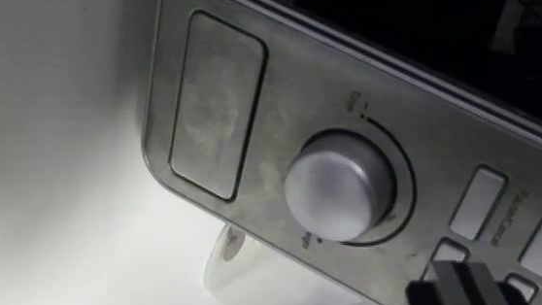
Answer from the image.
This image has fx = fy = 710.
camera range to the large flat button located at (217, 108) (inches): 9
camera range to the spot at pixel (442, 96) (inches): 7
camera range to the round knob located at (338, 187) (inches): 8
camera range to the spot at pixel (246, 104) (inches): 9
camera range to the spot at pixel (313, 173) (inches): 8
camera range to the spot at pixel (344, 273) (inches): 9
